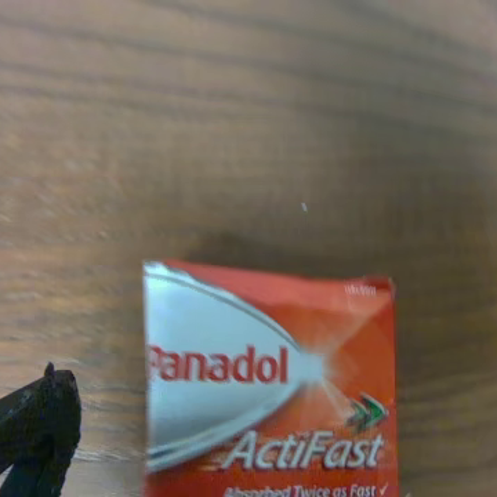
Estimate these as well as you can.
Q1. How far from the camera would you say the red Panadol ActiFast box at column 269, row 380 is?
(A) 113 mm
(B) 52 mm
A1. A

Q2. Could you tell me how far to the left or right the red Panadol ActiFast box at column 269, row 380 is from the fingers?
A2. 6 mm left.

